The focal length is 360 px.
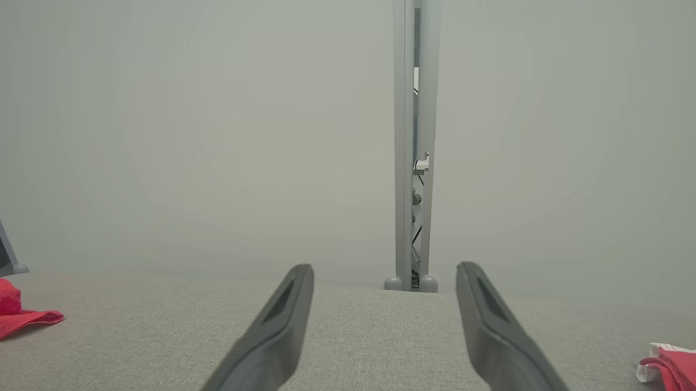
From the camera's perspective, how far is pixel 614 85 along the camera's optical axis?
0.560m

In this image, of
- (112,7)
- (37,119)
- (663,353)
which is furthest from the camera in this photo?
(37,119)

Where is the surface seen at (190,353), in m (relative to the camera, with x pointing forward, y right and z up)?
(0.340, -0.147, -0.149)

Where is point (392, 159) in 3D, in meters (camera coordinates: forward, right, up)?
(0.685, 0.087, 0.067)

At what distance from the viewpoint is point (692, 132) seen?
54.4 cm

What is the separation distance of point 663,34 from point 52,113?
1.167 meters

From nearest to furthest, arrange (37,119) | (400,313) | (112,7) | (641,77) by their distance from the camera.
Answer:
(400,313) < (641,77) < (112,7) < (37,119)

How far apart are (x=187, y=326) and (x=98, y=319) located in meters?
0.112

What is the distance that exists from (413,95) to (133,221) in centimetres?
67.9

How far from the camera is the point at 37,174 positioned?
0.866m

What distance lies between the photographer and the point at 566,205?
632 mm

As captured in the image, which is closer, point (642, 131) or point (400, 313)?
point (400, 313)

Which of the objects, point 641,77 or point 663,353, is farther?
point 641,77

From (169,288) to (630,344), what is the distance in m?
0.553

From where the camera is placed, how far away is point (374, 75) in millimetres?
650

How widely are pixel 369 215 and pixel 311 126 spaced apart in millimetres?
208

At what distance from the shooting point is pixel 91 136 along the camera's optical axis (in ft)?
2.649

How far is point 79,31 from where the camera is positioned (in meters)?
0.743

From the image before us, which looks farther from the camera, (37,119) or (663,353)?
(37,119)

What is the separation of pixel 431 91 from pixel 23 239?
104.9 centimetres

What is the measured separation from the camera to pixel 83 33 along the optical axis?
2.438 ft

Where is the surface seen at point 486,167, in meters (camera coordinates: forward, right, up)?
(0.653, 0.258, 0.052)

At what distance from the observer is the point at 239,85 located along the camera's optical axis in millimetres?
709
